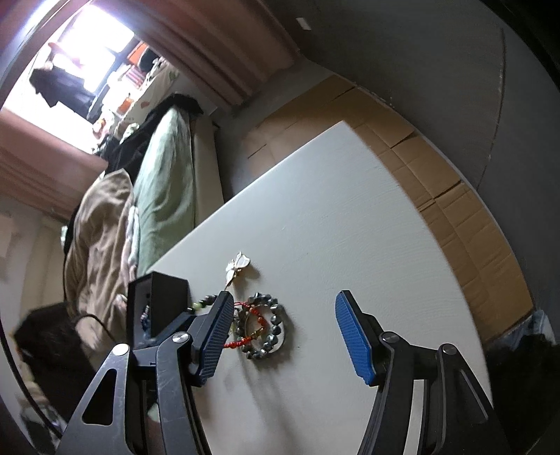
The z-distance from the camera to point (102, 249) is 45.1 centimetres.
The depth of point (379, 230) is 16.4 centimetres.
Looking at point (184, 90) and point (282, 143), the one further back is point (184, 90).
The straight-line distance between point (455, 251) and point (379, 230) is 48.0 centimetres.
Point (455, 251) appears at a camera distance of 44.6 centimetres.
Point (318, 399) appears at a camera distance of 14.6 centimetres.
